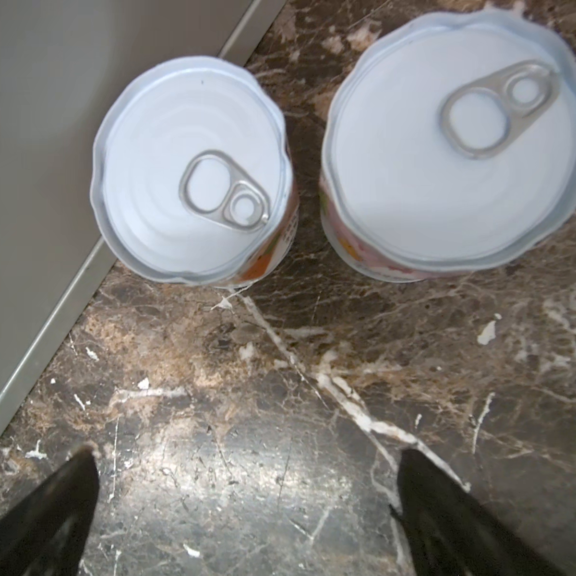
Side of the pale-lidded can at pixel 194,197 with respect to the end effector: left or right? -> left
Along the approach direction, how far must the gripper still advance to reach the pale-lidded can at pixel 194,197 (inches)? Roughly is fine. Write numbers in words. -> two inches
